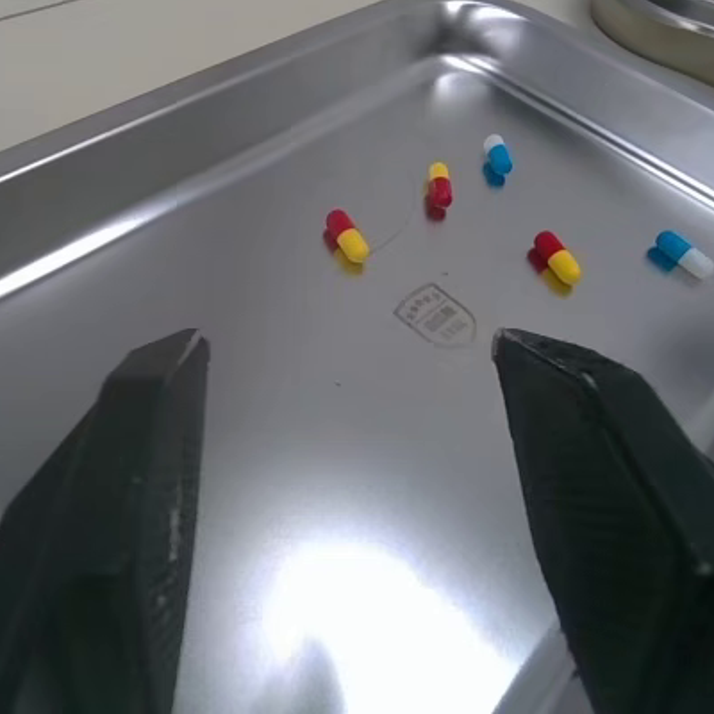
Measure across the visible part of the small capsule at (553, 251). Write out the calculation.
Actual size ~ 2.0 cm
Edges: (538, 234), (577, 280)
Size in the image = sqrt((577 - 538)**2 + (280 - 234)**2) = 60 px
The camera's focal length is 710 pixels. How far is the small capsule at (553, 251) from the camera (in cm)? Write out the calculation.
Distance from the camera = focal length * actual size / size in the image = 710 * 2.0 / 60 = 23.7 cm
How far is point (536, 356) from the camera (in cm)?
8.9
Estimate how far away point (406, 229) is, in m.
0.233
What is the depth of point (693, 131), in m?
0.263
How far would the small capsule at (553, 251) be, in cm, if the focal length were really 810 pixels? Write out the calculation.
Distance from the camera = focal length * actual size / size in the image = 810 * 2.0 / 60 = 27.0 cm
